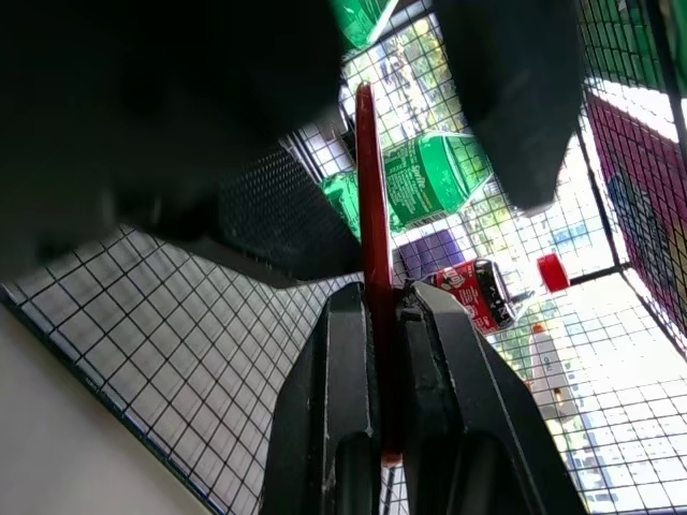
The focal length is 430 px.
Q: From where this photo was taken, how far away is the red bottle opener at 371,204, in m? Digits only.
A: 0.092
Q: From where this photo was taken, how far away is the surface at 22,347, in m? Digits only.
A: 0.126
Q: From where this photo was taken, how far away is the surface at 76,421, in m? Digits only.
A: 0.132
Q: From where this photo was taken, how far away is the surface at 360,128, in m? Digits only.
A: 0.107
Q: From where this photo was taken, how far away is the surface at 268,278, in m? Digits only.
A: 0.088
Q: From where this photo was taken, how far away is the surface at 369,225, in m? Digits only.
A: 0.091
